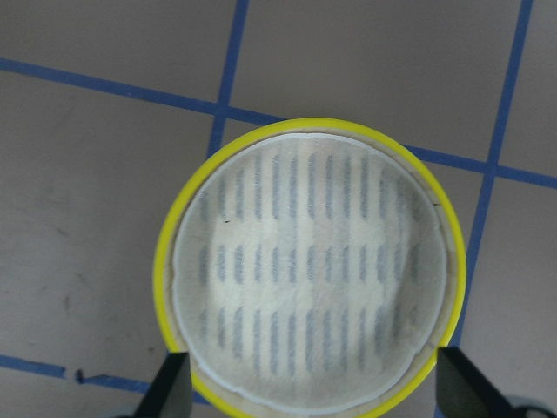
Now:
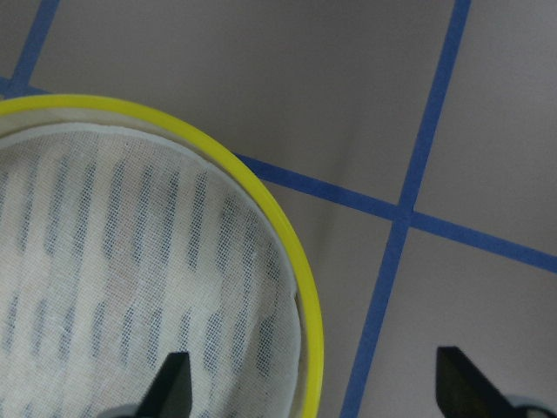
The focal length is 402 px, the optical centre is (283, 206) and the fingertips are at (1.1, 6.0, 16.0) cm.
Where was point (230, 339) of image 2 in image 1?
[393, 260]
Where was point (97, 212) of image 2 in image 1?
[302, 189]
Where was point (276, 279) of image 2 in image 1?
[420, 220]
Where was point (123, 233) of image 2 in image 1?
[320, 201]
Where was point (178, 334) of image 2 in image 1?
[362, 260]
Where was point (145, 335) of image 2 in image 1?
[341, 263]
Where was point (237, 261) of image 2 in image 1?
[393, 211]
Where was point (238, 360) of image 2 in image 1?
[399, 273]
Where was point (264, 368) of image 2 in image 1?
[416, 276]
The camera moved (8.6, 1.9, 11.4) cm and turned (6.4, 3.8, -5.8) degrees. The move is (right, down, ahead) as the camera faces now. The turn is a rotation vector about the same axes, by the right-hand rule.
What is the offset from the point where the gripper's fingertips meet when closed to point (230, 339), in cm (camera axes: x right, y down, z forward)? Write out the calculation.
Match in image 1: (393, 260)
Lens distortion: small
Without the rotation = (393, 260) rotated by (-6.4, -3.8, 5.8) degrees = (359, 315)
Parallax in x = 359 − 230 = 129 px
Pixels from centre = 359 − 283 = 76 px
Depth = (focal length × move right − pixels from centre × move ahead) ÷ parallax = (402 × 8.6 − 76 × 11.4) ÷ 129 = (3457.2 − 866.4) ÷ 129 = 2590.8 ÷ 129 = 20.1 cm
Right of the camera = (x − centre x) × depth ÷ focal length = (230 − 283) × 20.1 ÷ 402 = -2.7 cm
Down from the camera = (y − centre y) × depth ÷ focal length = (339 − 206) × 20.1 ÷ 402 = 6.7 cm
Offset = (right, down, depth) − fingertips = (-2.7, 6.7, 20.1) − (1.1, 6.0, 16.0) = (-3.8, 0.7, 4.1) cm
Between the fingers? no
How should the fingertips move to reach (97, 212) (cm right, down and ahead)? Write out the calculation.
Match in image 1: (302, 189)
Lens distortion: small
Without the rotation = (302, 189) rotated by (-6.4, -3.8, 5.8) degrees = (275, 235)
Parallax in x = 275 − 97 = 178 px
Pixels from centre = 275 − 283 = -8 px
Depth = (focal length × move right − pixels from centre × move ahead) ÷ parallax = (402 × 8.6 − (-8) × 11.4) ÷ 178 = (3457.2 − (-91.2)) ÷ 178 = 3548.4 ÷ 178 = 19.9 cm
Right of the camera = (x − centre x) × depth ÷ focal length = (97 − 283) × 19.9 ÷ 402 = -9.2 cm
Down from the camera = (y − centre y) × depth ÷ focal length = (212 − 206) × 19.9 ÷ 402 = 0.3 cm
Offset = (right, down, depth) − fingertips = (-9.2, 0.3, 19.9) − (1.1, 6.0, 16.0) = (-10.3, -5.7, 3.9) cm
Between the fingers? no
